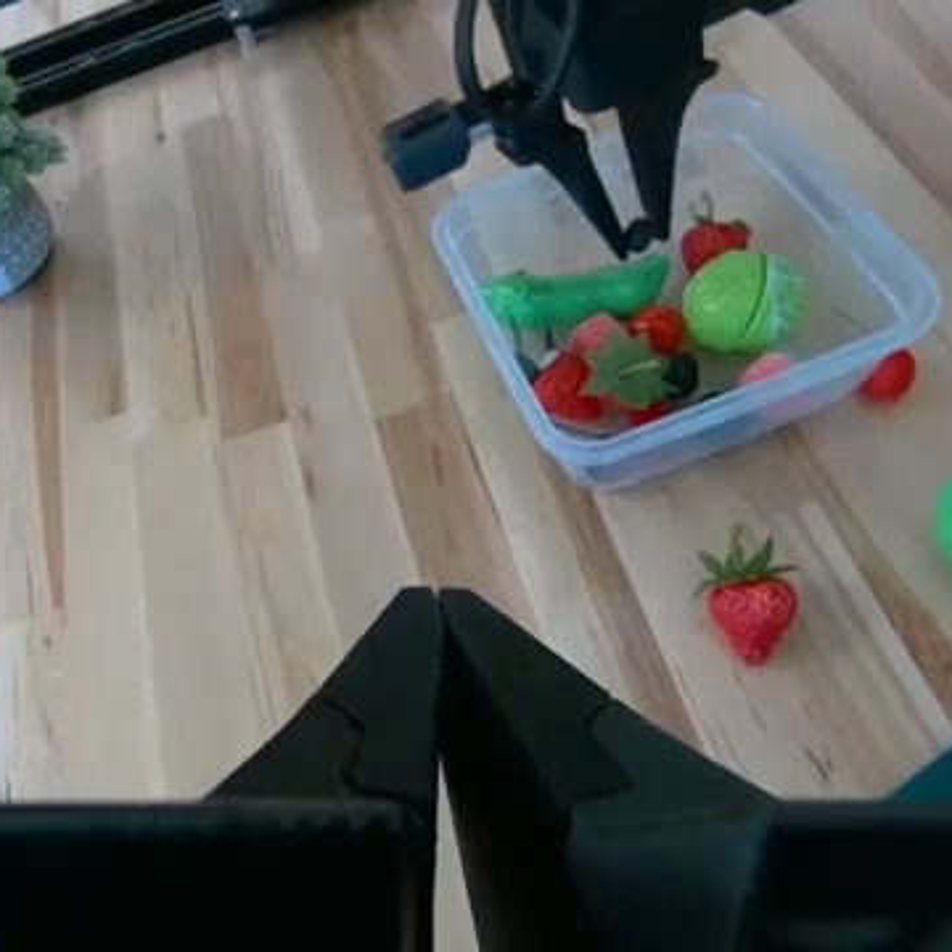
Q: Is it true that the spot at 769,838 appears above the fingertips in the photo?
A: No.
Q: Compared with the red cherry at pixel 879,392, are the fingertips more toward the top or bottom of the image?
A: Bottom.
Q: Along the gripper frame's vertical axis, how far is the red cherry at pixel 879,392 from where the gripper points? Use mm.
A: Down: 35 millimeters.
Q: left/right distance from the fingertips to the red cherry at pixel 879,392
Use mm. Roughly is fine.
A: Right: 214 millimeters.
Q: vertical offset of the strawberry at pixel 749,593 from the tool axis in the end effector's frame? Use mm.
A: Down: 98 millimeters.
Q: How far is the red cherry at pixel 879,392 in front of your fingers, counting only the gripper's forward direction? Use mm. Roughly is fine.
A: Approx. 274 millimeters.
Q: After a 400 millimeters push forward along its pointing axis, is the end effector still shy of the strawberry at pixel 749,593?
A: No.
